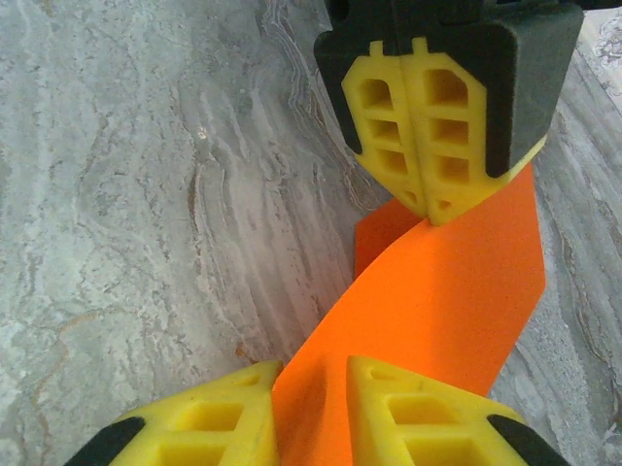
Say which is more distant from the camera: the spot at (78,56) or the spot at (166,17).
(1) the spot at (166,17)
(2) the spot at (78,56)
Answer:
1
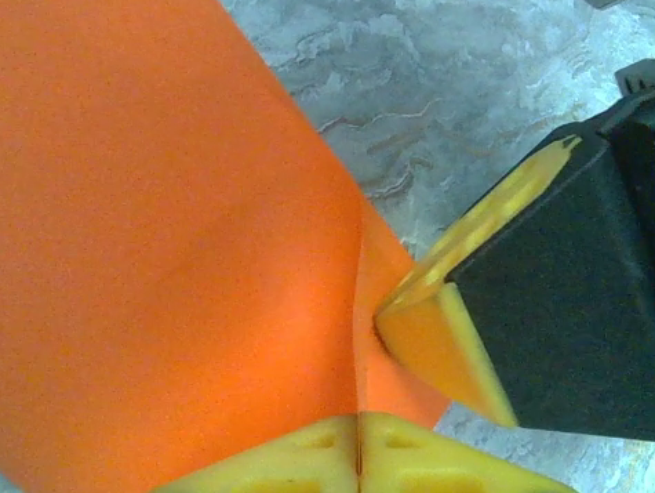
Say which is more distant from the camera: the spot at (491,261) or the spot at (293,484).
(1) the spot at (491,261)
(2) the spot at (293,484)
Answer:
1
